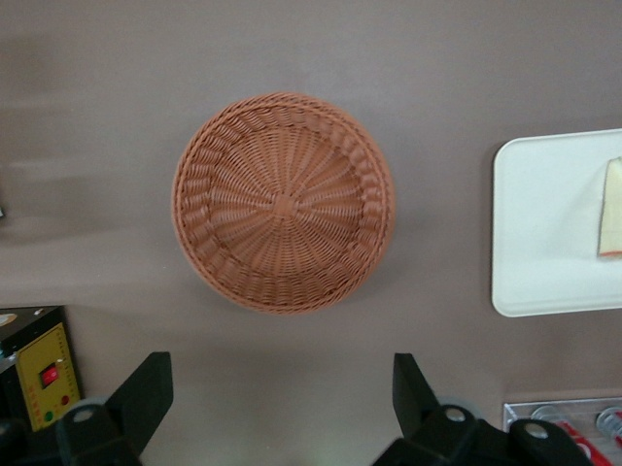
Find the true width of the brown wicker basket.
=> Around 0.288 m.
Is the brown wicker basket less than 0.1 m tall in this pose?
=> Yes.
